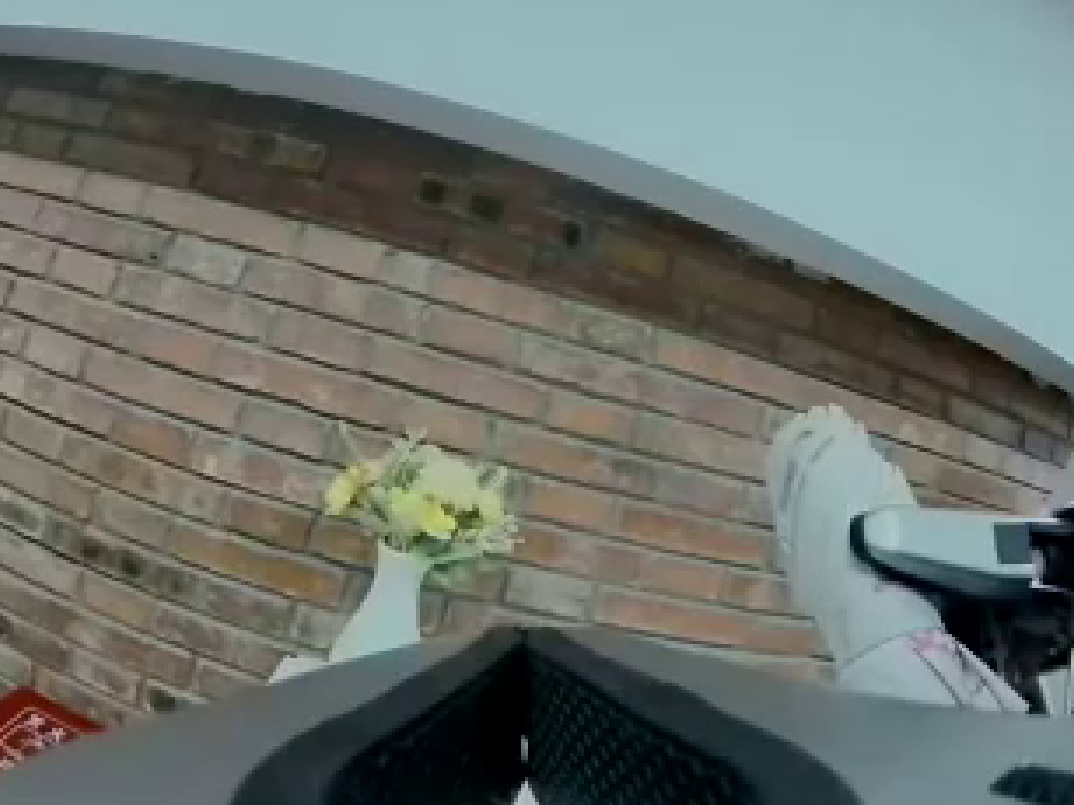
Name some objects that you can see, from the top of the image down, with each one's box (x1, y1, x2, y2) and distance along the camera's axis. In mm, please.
yellow flower bouquet: [325, 434, 518, 567]; 511 mm
white vase: [329, 542, 430, 662]; 501 mm

